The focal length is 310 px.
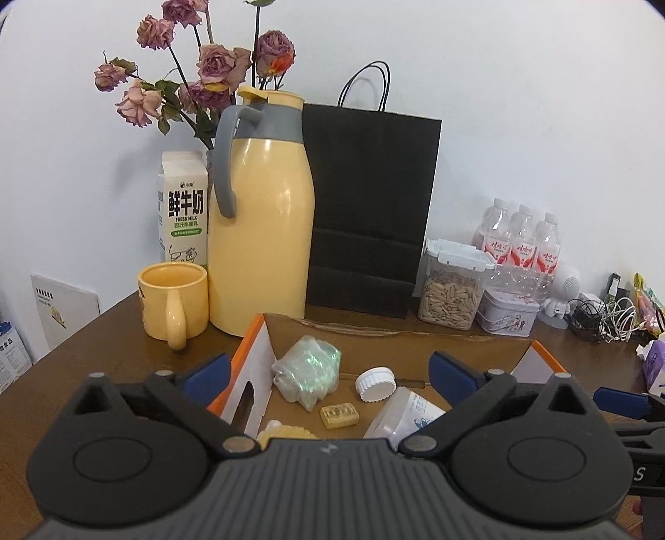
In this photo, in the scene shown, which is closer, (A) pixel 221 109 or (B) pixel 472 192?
(A) pixel 221 109

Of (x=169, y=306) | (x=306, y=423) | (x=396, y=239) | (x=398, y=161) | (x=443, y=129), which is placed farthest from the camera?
(x=443, y=129)

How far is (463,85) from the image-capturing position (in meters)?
0.47

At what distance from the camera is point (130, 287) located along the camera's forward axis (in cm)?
69.4

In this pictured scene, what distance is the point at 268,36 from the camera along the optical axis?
329 millimetres

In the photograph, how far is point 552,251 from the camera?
1.664ft

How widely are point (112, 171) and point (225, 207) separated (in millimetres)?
542

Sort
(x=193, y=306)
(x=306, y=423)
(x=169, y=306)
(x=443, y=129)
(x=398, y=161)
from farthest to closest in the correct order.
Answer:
(x=443, y=129) > (x=398, y=161) > (x=193, y=306) > (x=169, y=306) > (x=306, y=423)

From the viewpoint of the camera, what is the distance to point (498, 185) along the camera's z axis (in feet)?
1.74

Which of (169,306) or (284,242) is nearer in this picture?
(169,306)

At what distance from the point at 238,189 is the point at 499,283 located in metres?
0.49

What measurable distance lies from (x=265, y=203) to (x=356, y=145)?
19.5 cm

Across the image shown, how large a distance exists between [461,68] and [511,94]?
0.11 metres

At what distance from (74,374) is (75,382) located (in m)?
0.01

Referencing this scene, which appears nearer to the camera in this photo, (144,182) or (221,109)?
(221,109)

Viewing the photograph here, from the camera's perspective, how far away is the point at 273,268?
37.1 centimetres

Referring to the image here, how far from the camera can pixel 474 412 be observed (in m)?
0.07

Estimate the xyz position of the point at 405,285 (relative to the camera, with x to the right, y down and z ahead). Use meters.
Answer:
(0.120, 0.014, 0.491)

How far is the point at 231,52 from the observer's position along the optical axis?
1.066ft

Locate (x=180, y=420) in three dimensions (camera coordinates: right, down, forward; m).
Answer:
(-0.038, 0.036, 0.066)

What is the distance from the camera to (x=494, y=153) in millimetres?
509

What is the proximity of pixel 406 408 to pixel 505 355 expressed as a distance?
232 mm

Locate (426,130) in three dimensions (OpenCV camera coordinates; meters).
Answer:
(0.141, -0.218, 0.410)
